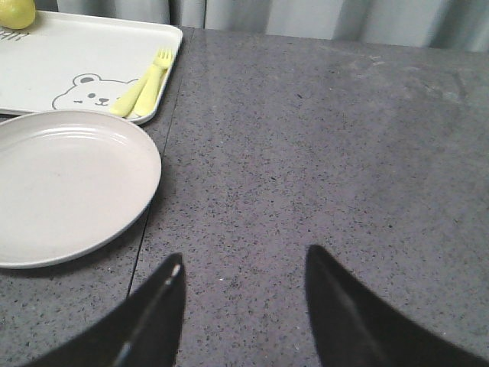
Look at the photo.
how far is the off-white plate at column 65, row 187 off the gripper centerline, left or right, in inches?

7.0 to the left

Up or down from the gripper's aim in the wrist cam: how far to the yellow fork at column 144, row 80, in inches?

0.4 up

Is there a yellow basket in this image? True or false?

false

